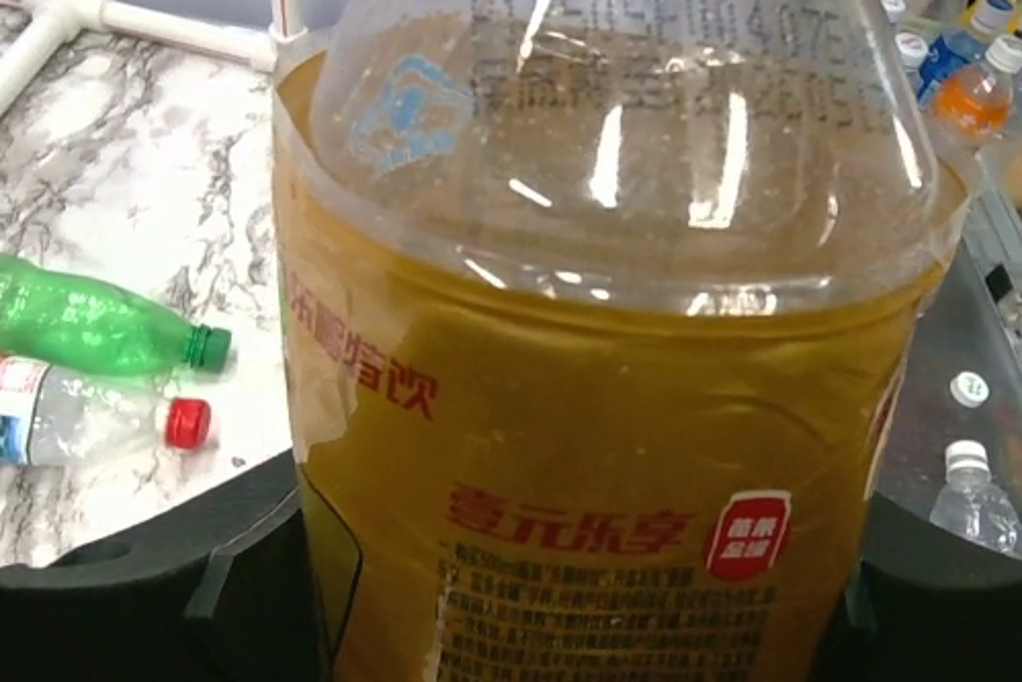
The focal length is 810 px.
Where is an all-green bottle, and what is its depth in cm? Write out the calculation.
Location: (19, 308)
Edges: (75, 367), (95, 281)
Span in pixels = √((95 − 75)² + (367 − 281)²) = 88 px
True span ≈ 5.6 cm
Distance = focal length × true span / span in pixels = 810 × 5.6 / 88 = 51.5 cm
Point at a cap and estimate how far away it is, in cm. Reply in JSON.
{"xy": [191, 414], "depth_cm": 49.5}
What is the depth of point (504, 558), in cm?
7.0
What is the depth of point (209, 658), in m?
0.07
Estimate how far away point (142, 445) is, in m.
0.52
